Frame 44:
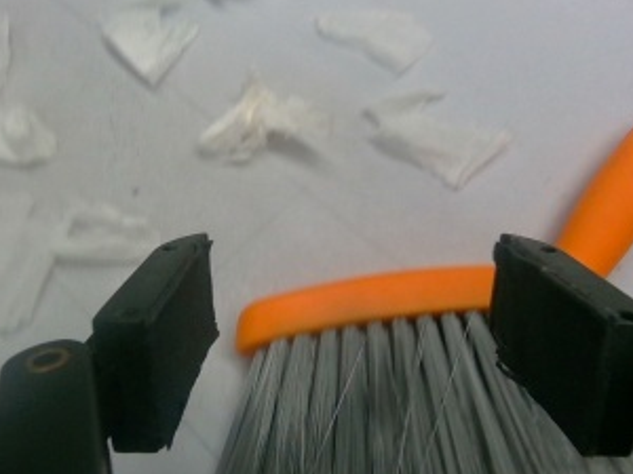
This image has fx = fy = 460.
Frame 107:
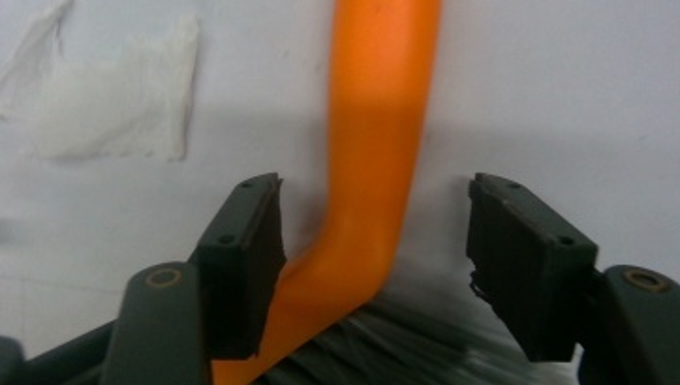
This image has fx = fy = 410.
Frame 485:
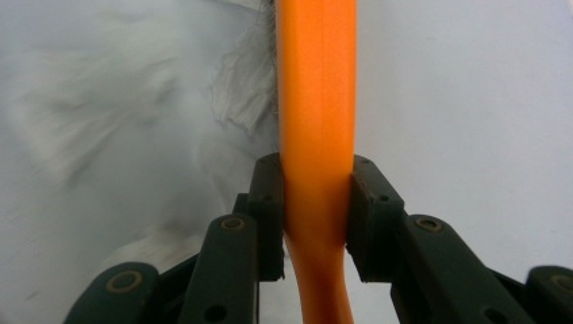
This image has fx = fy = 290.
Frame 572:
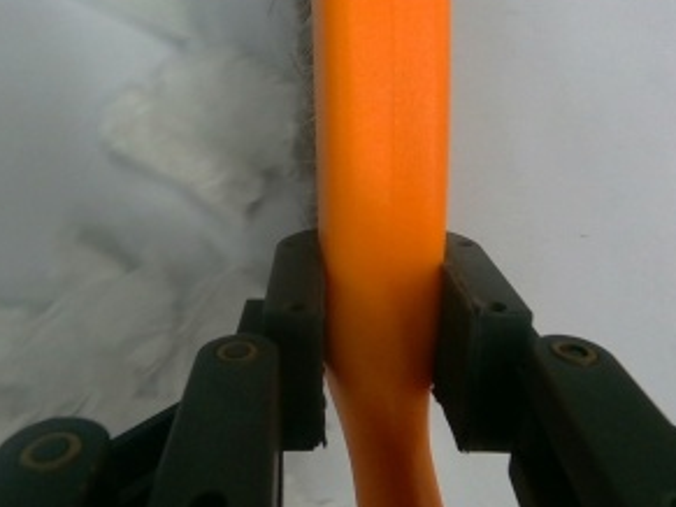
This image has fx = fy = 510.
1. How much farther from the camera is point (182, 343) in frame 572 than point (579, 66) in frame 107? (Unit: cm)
4.5 cm
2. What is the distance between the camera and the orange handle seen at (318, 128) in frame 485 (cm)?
roughly 8.6 cm
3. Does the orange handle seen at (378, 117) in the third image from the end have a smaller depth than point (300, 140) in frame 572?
yes
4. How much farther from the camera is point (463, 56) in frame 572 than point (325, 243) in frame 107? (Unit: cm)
6.2 cm
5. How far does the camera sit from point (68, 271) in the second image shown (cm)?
roughly 12.0 cm
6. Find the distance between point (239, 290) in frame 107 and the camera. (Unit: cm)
roughly 6.7 cm
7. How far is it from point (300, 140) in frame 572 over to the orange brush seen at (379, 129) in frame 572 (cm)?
roughly 7.0 cm
